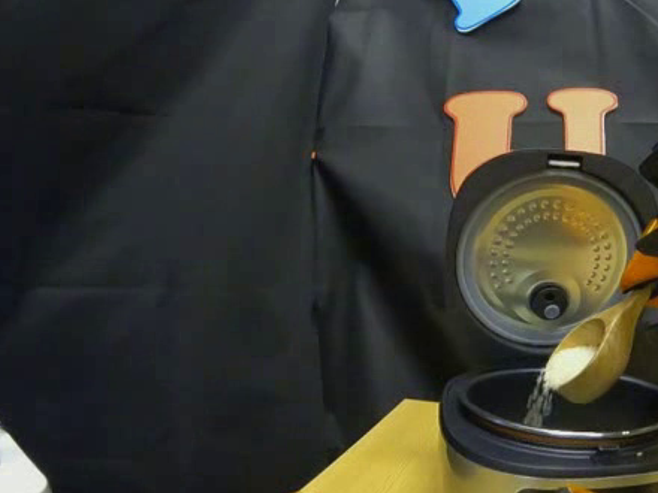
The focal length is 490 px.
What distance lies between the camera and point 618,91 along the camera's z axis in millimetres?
657

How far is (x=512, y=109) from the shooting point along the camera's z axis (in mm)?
773

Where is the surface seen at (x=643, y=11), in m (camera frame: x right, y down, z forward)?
(0.522, -0.519, 0.620)

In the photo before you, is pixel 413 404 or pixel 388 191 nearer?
pixel 413 404

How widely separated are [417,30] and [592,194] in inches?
28.44

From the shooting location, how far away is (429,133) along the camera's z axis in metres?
0.858

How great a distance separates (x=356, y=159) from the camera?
36.08 inches

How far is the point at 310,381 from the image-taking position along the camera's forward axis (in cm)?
93.7

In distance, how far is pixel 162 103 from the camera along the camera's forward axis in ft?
2.660

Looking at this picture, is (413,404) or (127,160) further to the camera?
(127,160)

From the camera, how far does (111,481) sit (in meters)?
0.729

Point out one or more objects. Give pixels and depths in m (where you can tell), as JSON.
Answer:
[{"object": "open silver-and-black rice cooker", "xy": [572, 472], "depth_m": 0.217}, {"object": "pale wooden spoon", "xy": [606, 347]}]

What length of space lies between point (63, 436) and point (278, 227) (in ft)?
2.025

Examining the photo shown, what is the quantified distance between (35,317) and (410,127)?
78.8 centimetres

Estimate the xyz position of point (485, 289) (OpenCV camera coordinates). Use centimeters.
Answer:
(15.0, 4.6, 43.8)

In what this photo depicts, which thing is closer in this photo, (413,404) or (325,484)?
(325,484)

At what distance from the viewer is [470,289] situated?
17.26 inches

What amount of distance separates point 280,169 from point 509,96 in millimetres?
464
